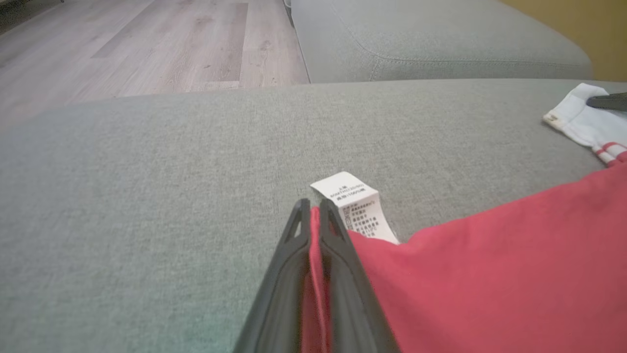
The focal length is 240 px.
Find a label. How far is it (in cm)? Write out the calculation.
Position in the image: (353, 196)
Endpoints: (333, 175), (388, 241)
Apparent size = √((388 − 333)² + (241 − 175)²) = 86 px
True size ≈ 5.1 cm
Depth = focal length × true size ÷ apparent size = 240 × 5.1 ÷ 86 = 14.2 cm
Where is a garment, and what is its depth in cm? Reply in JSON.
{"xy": [503, 281], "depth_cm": 11.0}
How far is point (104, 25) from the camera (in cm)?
135.9
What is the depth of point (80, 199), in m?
0.14
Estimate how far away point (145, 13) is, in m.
1.52
